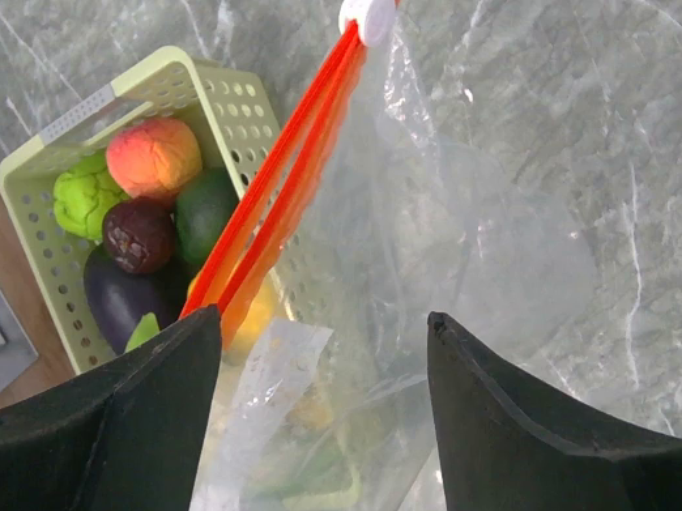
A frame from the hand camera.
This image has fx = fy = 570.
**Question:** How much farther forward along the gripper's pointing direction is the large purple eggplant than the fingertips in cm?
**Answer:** ~15.4 centimetres

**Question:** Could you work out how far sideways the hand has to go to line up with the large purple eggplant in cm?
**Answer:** left: 15.1 centimetres

